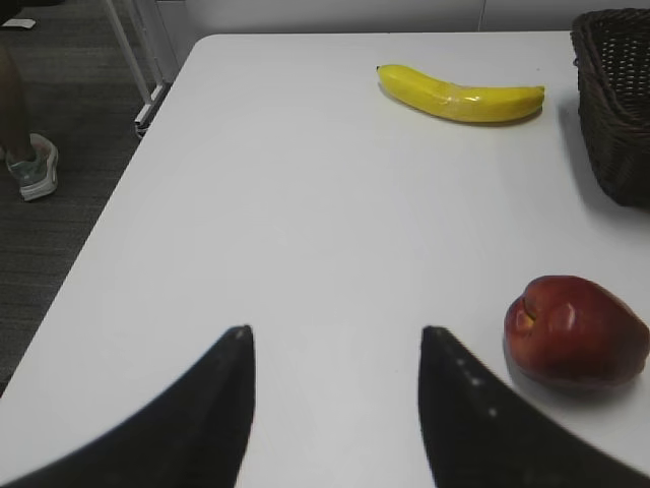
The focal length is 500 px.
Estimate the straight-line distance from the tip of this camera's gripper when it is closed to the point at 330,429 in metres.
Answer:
0.225

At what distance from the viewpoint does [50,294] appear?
1324 millimetres

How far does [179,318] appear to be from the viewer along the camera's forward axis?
1.271ft

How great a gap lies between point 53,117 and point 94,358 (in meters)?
1.688

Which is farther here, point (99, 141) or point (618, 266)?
point (99, 141)

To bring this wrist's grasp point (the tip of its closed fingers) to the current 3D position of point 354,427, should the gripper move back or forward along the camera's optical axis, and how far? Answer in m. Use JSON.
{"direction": "forward", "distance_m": 0.203}

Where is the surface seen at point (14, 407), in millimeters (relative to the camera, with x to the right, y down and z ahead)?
(-220, 127, 357)

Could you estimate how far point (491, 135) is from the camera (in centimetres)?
48.5

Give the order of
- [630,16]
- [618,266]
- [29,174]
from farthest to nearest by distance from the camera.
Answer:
[29,174] > [630,16] > [618,266]

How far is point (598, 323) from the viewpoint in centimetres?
28.3

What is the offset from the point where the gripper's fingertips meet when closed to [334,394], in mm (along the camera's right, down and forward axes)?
(4, 77, 218)

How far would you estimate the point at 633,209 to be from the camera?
41.2 cm

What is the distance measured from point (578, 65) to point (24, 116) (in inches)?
58.12

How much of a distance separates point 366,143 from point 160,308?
24.5 centimetres

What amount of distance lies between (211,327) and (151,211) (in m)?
0.144

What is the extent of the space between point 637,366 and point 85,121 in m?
1.832

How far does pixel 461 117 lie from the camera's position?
0.493 m

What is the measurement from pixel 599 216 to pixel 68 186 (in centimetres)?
154.0

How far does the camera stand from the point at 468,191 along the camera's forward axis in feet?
1.448

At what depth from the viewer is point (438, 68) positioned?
0.567 metres

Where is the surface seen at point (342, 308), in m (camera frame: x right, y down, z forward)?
(0.013, 0.061, 0.378)

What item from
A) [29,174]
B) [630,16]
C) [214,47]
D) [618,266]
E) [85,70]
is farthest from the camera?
[85,70]

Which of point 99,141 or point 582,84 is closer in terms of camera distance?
point 582,84

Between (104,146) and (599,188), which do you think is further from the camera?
(104,146)

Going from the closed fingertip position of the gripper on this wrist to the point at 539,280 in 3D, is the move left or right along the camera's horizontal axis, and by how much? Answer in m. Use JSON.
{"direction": "right", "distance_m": 0.135}

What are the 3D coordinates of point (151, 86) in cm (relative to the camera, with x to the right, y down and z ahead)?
(-58.4, -47.3, 169.5)

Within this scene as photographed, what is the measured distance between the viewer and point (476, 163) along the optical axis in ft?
1.518
